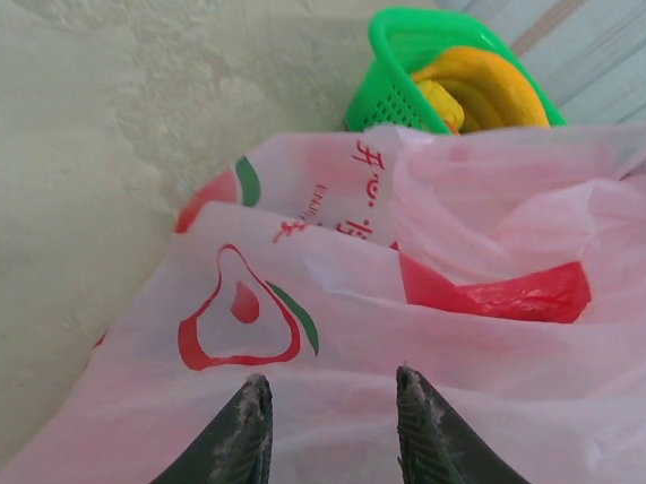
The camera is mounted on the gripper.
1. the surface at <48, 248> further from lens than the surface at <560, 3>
no
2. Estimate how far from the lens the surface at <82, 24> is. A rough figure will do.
Roughly 32 cm.
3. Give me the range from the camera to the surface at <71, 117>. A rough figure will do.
Approximately 28 cm.
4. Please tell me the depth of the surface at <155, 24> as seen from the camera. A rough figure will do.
Approximately 36 cm.
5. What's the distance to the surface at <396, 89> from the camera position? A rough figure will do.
35 cm.
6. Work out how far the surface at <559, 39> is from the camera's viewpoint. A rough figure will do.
The depth is 69 cm.
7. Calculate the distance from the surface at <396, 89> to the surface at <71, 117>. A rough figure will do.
That's roughly 24 cm.
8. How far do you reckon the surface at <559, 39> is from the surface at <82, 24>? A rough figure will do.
Around 68 cm.
